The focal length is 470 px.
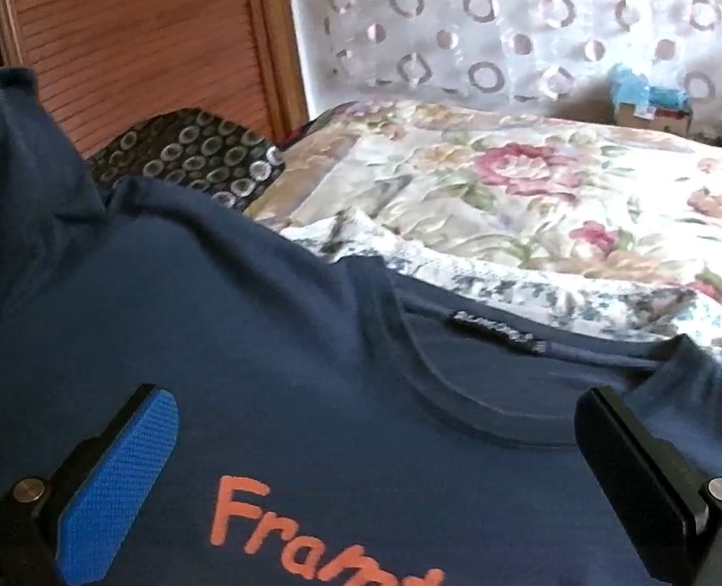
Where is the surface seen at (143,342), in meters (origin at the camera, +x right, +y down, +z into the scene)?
(-0.123, 0.030, 0.247)

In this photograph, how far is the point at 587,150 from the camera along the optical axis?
1039mm

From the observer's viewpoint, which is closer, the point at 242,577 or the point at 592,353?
the point at 242,577

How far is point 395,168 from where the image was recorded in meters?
1.068

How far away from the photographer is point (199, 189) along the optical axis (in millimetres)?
311

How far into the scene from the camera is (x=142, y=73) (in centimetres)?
82.0

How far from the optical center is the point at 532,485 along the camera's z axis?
193 millimetres

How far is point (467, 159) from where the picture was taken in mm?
1065

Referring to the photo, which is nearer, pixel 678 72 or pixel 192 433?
pixel 192 433

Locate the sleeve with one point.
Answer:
(0, 163)

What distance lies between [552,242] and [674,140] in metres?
0.665

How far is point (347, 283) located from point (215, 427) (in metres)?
0.122

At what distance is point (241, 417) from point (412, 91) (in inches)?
78.46

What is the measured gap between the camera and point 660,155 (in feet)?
3.203

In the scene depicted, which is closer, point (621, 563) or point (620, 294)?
point (621, 563)

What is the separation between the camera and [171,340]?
0.253 metres

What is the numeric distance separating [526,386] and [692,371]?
0.097 meters

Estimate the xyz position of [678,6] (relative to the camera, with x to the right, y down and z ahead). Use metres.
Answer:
(1.186, -1.049, 1.219)
